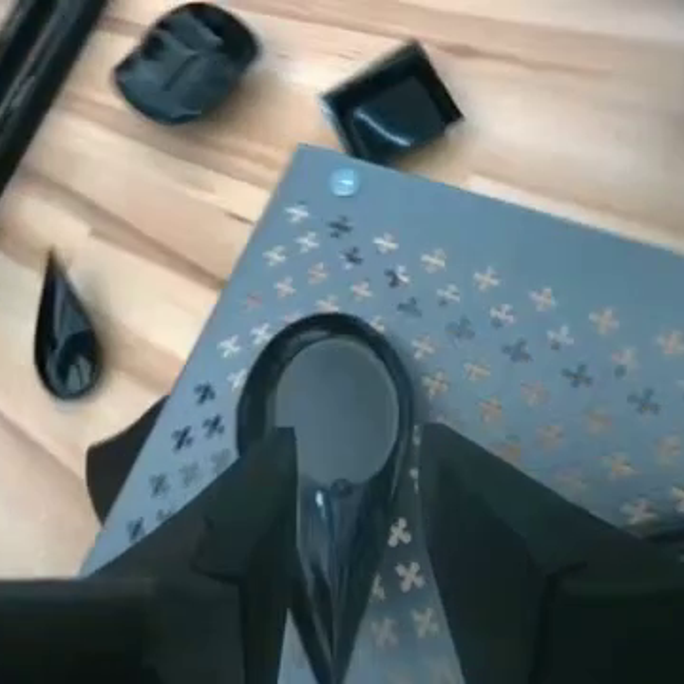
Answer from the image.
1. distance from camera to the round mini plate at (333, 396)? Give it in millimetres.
The z-distance from the camera to the round mini plate at (333, 396) is 170 millimetres.
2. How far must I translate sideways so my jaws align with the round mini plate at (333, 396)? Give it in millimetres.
Measured sideways from the fingers, the position of the round mini plate at (333, 396) is 2 millimetres left.
